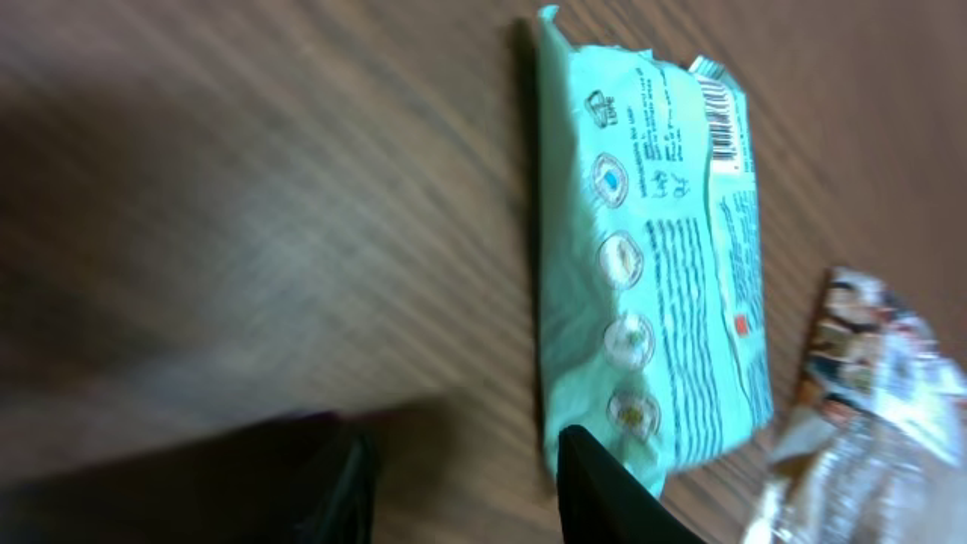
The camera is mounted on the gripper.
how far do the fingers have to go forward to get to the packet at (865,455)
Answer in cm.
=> around 7.8 cm
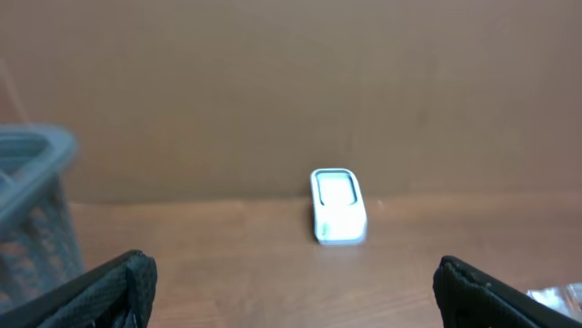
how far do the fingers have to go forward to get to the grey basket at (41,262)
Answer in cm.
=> around 11.5 cm
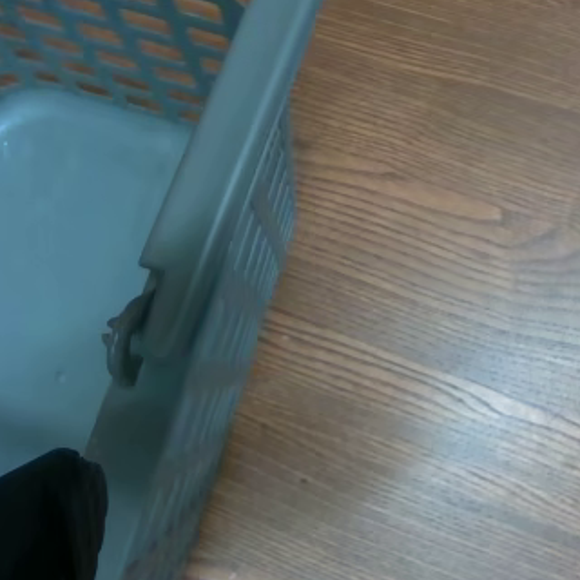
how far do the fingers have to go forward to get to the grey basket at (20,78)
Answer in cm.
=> around 33.6 cm
